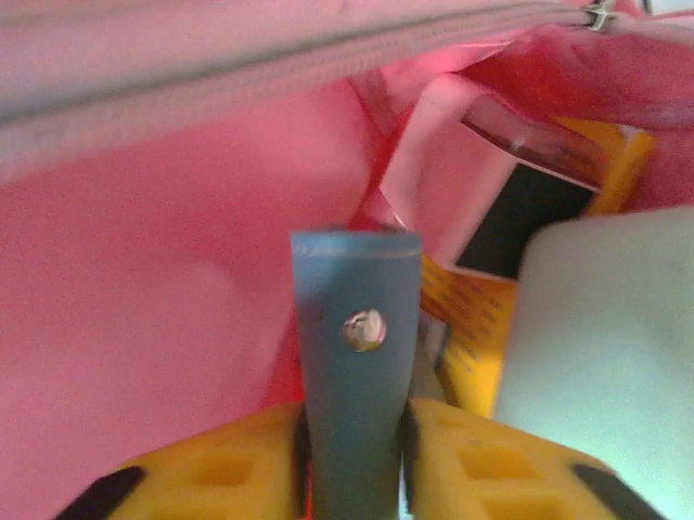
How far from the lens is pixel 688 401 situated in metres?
0.11

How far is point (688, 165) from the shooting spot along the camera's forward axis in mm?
143

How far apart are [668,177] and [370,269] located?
138 millimetres

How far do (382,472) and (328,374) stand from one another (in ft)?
0.08

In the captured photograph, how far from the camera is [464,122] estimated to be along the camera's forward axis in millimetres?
161

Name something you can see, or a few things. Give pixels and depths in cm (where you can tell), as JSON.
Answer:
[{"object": "pale block", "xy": [607, 346]}, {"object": "slate-blue strip", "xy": [355, 314], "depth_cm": 7.2}]

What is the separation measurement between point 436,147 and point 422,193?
0.02 metres

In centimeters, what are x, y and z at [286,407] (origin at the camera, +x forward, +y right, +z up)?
(8.4, -1.2, -2.8)

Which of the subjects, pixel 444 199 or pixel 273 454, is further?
pixel 444 199

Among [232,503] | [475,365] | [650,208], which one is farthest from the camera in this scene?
[475,365]

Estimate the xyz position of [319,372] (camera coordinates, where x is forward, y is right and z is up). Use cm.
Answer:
(7.6, -0.5, -1.9)

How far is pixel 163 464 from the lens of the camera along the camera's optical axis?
6.5 cm

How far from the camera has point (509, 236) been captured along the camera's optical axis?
155 millimetres

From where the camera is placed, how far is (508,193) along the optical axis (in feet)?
0.48

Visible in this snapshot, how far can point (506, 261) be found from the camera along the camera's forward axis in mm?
160

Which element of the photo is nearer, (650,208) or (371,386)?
(371,386)

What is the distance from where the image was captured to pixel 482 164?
14.8cm

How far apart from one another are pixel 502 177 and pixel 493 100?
1.45 inches
